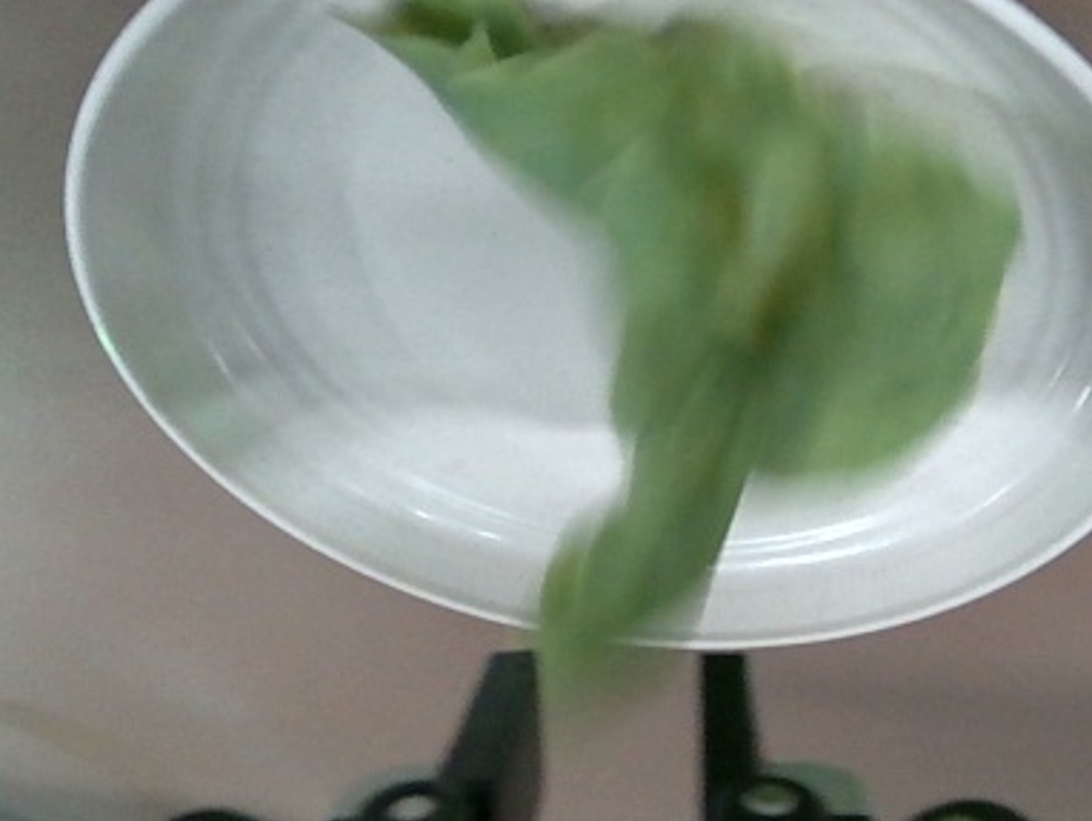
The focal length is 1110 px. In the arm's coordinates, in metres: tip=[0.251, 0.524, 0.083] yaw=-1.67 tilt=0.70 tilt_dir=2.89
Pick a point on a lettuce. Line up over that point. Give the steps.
Lettuce: pixel (741, 258)
Where the gripper would land: (650, 493)
Offset right in the picture ≈ 0.013 m
Offset up in the picture ≈ 0.039 m
Picture right, in the arm's axes = (cos(yaw), sin(yaw)) = (cos(-1.67), sin(-1.67)) = (-0.099, -0.995)
Picture up, in the arm's axes = (-sin(yaw), cos(yaw)) = (0.995, -0.099)
Move = offset right · picture right + offset up · picture up = 0.013 · (-0.099, -0.995) + 0.039 · (0.995, -0.099) = (0.038, -0.017) m
Goal = tip + move = (0.251, 0.524) + (0.038, -0.017) = (0.289, 0.507) m
Distance to move = √(0.038² + (-0.017)²) = 0.042 m
Already lined up (within 0.02 m)? 0.042 ≥ 0.02, so no
